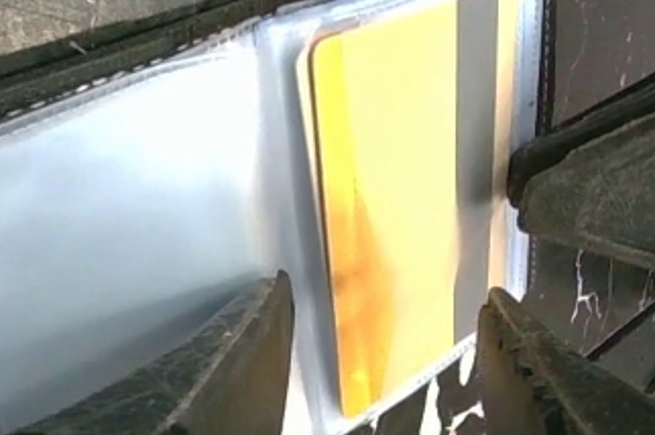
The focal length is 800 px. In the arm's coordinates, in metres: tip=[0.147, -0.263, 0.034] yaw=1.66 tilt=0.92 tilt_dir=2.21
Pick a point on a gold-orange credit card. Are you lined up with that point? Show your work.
Gold-orange credit card: pixel (395, 179)
Going straight down, the gripper lands at: (329, 281)
Offset right in the picture ~ 0.018 m
Offset up in the picture ~ 0.017 m
Picture right, in the arm's axes = (cos(yaw), sin(yaw)) = (cos(1.66), sin(1.66)) = (-0.089, 0.996)
Picture up, in the arm's axes = (-sin(yaw), cos(yaw)) = (-0.996, -0.089)
Move = offset right * picture right + offset up * picture up = 0.018 * (-0.089, 0.996) + 0.017 * (-0.996, -0.089) = (-0.019, 0.016) m
Target = tip + move = (0.147, -0.263) + (-0.019, 0.016) = (0.128, -0.247) m
Length of the move = sqrt((-0.019)**2 + 0.016**2) = 0.025 m
Lined up (within 0.02 m)? 0.025 >= 0.02, so no
